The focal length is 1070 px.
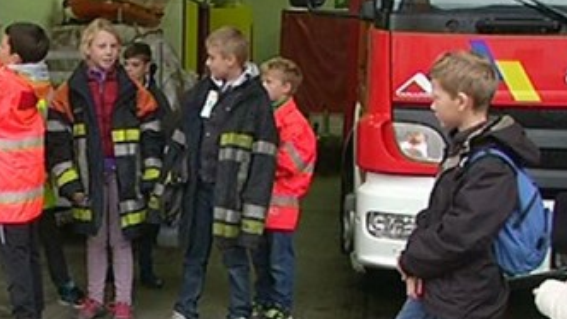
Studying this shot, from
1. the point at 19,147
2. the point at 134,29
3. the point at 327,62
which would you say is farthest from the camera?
the point at 327,62

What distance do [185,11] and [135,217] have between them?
467 inches

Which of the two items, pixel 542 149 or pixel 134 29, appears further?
pixel 134 29

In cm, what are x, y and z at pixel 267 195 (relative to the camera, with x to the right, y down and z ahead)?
(-9, 19, 552)

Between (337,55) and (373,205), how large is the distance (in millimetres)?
10645

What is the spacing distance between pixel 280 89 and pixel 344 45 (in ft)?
33.0

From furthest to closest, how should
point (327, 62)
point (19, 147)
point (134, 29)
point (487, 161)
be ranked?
point (327, 62) → point (134, 29) → point (19, 147) → point (487, 161)

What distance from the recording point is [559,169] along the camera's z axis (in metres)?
5.52

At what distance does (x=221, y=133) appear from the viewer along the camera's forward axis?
18.1 feet

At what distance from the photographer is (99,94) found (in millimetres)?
5748

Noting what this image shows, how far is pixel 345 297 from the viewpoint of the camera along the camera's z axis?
279 inches

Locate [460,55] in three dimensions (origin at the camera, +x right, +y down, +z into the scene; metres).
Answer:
(0.60, -0.35, 3.77)

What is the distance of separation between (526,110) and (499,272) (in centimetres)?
187

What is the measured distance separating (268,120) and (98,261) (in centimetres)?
134

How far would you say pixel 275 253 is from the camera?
20.2 feet

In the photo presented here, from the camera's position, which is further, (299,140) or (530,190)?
(299,140)

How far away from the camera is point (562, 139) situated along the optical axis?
5485 mm

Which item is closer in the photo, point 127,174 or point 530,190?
point 530,190

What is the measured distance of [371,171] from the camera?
561 centimetres

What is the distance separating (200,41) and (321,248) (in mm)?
9875

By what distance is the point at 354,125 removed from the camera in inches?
279

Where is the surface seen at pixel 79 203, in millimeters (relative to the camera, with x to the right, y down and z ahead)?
(-1109, 239, 5720)

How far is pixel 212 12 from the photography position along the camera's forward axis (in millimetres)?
18533
